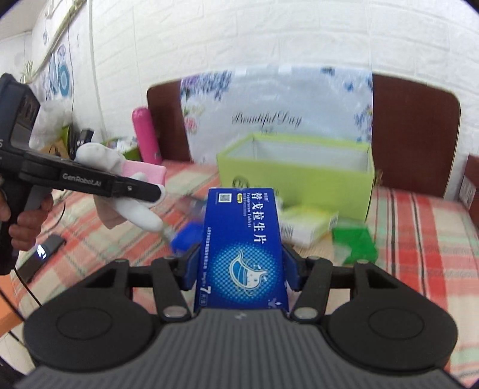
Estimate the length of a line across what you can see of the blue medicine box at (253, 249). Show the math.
Real size: about 4.7 cm
Endpoints: (201, 249), (282, 249)
Size in the image = 282 - 201 = 81 px
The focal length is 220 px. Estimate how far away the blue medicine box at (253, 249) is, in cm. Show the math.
Distance = focal length * real size / size in the image = 220 * 4.7 / 81 = 12.8 cm
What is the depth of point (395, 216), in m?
0.327
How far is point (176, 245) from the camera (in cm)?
26.5
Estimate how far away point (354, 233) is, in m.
0.292
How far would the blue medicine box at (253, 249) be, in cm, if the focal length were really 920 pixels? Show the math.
Distance = focal length * real size / size in the image = 920 * 4.7 / 81 = 53.4 cm
